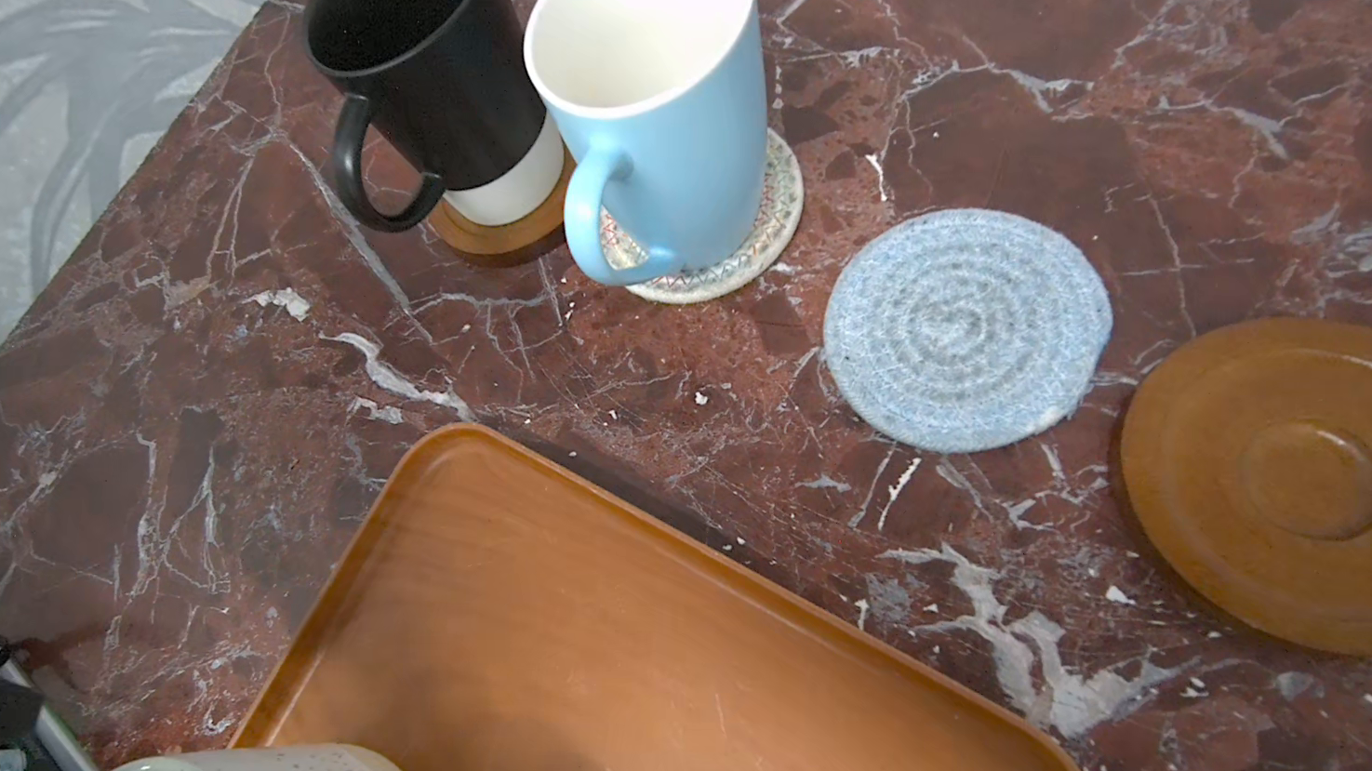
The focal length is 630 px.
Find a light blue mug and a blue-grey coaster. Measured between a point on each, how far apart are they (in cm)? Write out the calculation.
Light blue mug: at (645, 69), depth ≈ 26.8 cm
Blue-grey coaster: at (967, 325), depth ≈ 25.9 cm
Offset across the image ≈ 16.8 cm
Depth offset = 26.8 - 25.9 = 0.9 cm
Total distance = √(offset across the image² + depth offset²) = √(16.8² + 0.9²) = 16.8 cm
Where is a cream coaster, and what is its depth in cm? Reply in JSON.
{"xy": [695, 286], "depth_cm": 30.0}
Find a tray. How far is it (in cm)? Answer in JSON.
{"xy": [682, 763], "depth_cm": 23.8}
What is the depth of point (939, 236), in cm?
27.5
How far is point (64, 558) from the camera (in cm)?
36.3
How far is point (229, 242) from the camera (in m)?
0.414
